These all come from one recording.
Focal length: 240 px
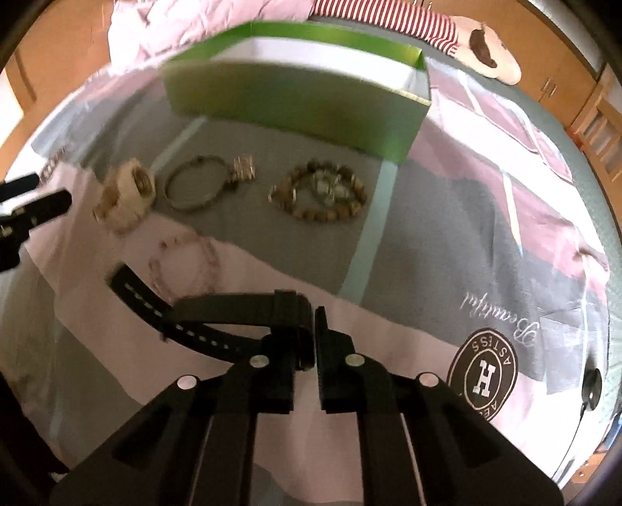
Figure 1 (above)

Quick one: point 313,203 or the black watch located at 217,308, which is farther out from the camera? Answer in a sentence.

Point 313,203 is further.

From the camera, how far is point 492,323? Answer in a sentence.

That's 146 mm.

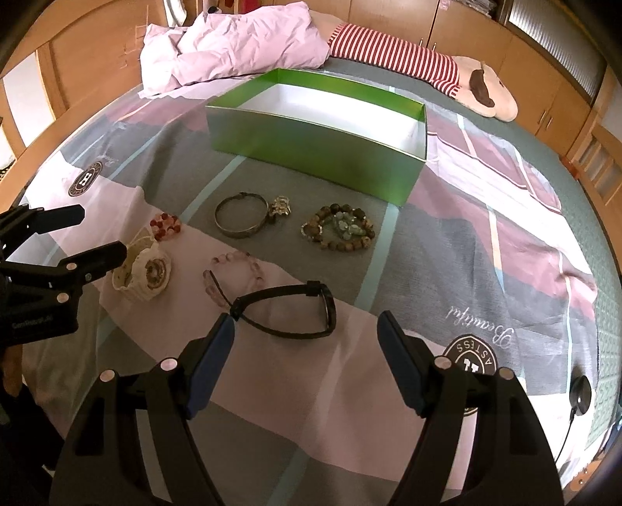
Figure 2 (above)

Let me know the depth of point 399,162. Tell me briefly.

218 mm from the camera.

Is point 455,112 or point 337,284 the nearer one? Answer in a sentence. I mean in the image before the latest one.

Point 337,284 is nearer.

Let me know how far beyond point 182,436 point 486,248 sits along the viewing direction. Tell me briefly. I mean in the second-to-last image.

123 mm more distance.

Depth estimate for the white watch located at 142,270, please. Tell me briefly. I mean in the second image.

About 169 mm from the camera.

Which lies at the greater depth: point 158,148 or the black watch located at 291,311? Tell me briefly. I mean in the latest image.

Point 158,148, by depth.

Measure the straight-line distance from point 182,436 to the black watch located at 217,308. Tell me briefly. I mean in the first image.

Around 54 mm, point to point.

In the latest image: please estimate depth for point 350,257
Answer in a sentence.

The camera is 227 mm from point 350,257.

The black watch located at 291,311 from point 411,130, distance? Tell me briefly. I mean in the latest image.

Looks like 354 mm.

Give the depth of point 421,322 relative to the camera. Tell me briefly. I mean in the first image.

146 mm, roughly.

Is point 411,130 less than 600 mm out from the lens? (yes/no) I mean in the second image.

Yes.

